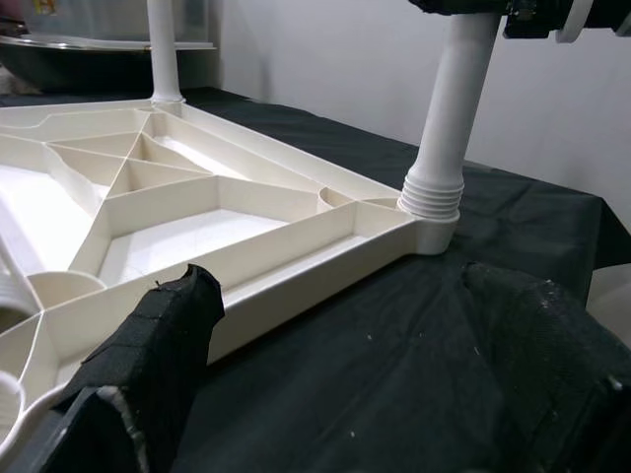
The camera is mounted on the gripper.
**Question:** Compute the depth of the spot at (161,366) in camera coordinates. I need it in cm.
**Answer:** ~6.9 cm

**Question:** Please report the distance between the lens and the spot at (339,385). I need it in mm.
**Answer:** ~198 mm

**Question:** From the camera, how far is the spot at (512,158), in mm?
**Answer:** ~620 mm

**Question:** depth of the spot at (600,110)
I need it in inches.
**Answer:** ~21.4 in

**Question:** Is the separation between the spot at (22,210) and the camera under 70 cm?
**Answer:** yep

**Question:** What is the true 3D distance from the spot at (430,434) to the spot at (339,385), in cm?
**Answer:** ~4.7 cm

